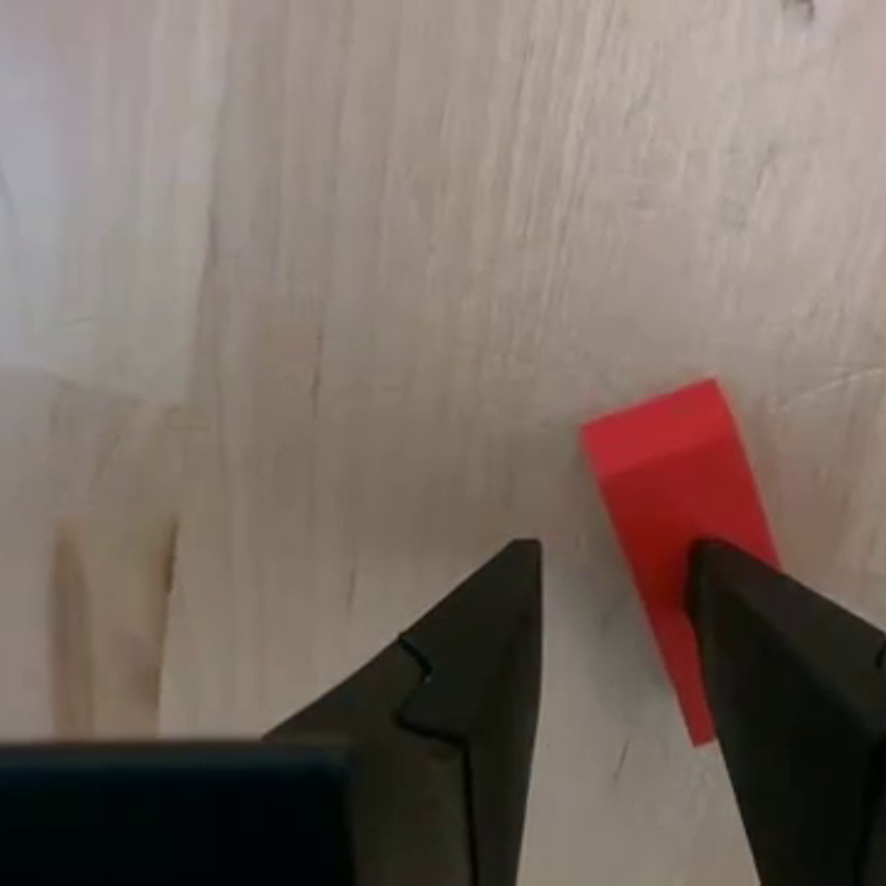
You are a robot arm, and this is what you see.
Cam view up-or-down from the gripper axis for the small red block near [668, 493] - Up.
